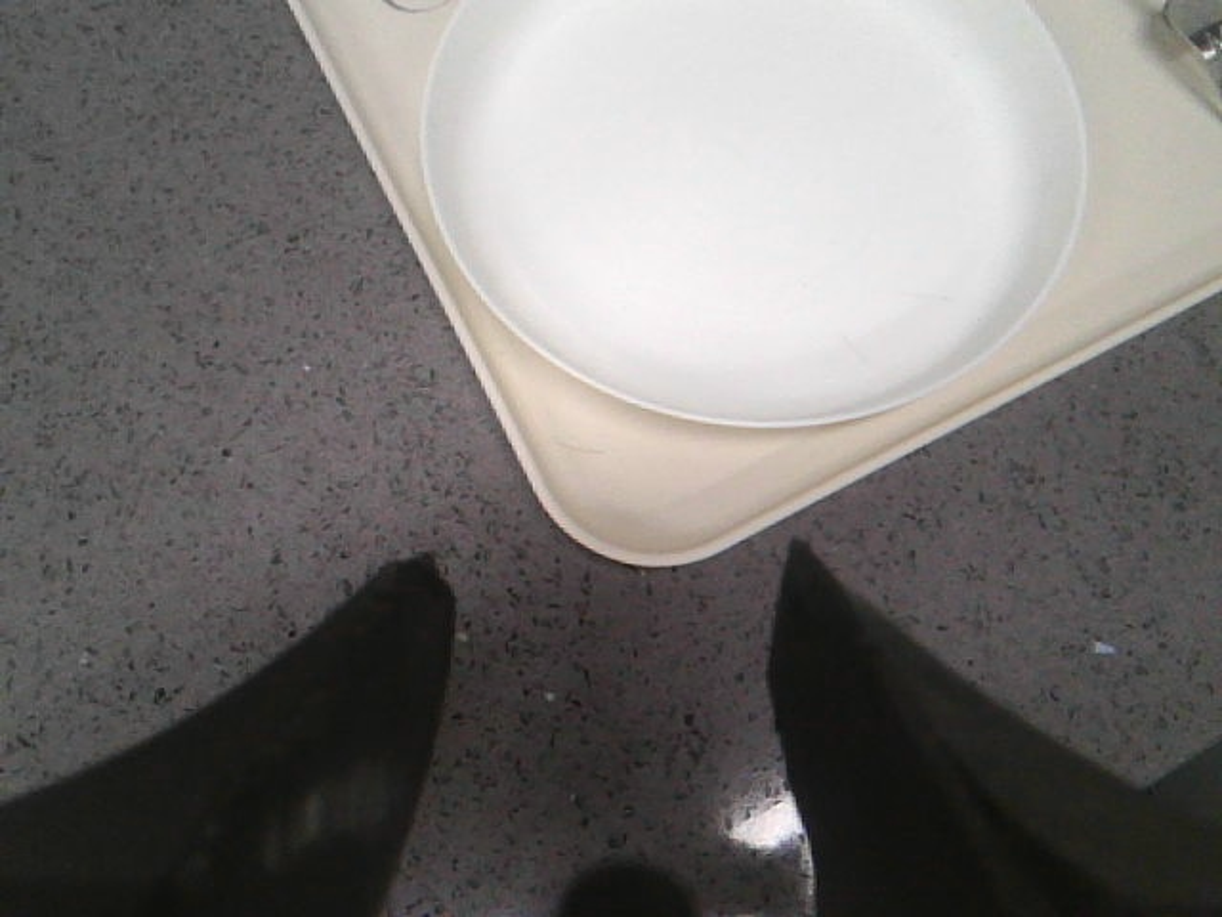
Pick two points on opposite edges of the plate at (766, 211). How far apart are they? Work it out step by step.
True span ≈ 17.6 cm
Opposite edges: (436, 213), (1079, 213)
Span in the image = 1079 - 436 = 643 px
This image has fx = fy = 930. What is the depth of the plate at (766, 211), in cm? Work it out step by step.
Depth = focal length · true span / span in the image = 930 · 17.6 / 643 = 25.5 cm
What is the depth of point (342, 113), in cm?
29.0
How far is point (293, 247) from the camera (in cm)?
27.3
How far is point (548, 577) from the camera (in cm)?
23.8
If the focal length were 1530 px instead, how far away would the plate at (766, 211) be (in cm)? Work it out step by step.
Depth = focal length · true span / span in the image = 1530 · 17.6 / 643 = 41.9 cm
